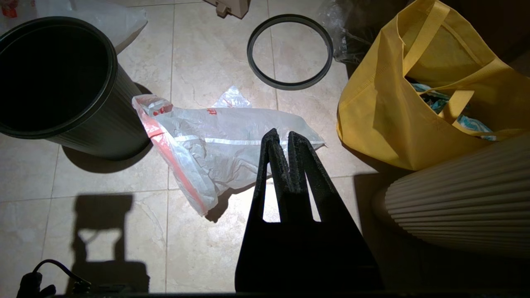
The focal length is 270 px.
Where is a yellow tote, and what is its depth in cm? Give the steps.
Position in the image: (429, 48)
Opposite edges: (380, 160), (486, 45)
Span in the image = sqrt((486 - 380)**2 + (160 - 45)**2) = 156 px
Real span ~ 28.9 cm
Depth = focal length * real span / span in the image = 270 * 28.9 / 156 = 50.0 cm
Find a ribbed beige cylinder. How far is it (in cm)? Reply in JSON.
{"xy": [458, 203], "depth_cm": 37.0}
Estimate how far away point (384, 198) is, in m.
0.59
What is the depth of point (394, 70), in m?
0.48
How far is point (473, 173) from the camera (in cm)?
34.7
